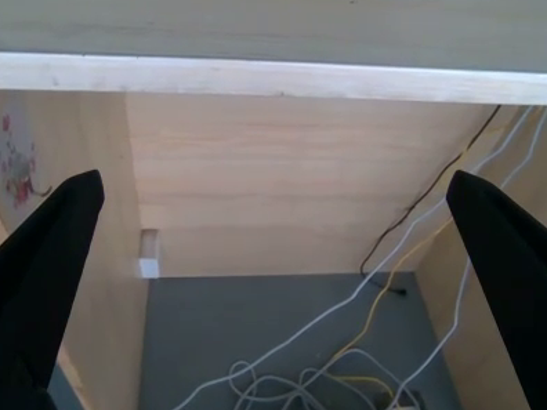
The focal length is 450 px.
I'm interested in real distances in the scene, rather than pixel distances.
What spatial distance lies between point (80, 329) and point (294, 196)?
1.942ft

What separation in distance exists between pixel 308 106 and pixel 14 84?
0.648m

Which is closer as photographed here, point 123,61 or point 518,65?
point 123,61

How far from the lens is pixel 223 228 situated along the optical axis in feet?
3.355

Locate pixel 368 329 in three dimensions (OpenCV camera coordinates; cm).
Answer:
(23.3, 31.0, 113.4)

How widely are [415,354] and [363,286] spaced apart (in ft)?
0.652

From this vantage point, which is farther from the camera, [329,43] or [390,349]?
[390,349]

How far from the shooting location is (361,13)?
0.247 m

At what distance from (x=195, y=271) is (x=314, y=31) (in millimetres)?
962

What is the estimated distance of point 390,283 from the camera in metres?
1.215

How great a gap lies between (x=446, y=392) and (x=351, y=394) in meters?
0.230

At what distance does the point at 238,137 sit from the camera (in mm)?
836

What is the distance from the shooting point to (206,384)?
1000 millimetres

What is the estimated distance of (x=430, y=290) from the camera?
1170 mm

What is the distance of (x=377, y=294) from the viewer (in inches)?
46.96

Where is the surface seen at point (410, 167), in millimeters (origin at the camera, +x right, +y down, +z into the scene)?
(285, -75, 961)

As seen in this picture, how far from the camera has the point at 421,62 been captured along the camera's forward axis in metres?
0.224

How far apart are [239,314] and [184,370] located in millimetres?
185

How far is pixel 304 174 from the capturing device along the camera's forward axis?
93.6 cm

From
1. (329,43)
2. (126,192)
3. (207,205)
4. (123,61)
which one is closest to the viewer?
(123,61)

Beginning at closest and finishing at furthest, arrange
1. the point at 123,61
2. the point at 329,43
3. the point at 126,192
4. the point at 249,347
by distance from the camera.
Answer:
the point at 123,61 < the point at 329,43 < the point at 126,192 < the point at 249,347

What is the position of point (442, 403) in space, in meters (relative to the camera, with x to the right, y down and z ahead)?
(0.390, 0.461, 1.068)

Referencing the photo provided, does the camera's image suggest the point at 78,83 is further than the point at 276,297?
No
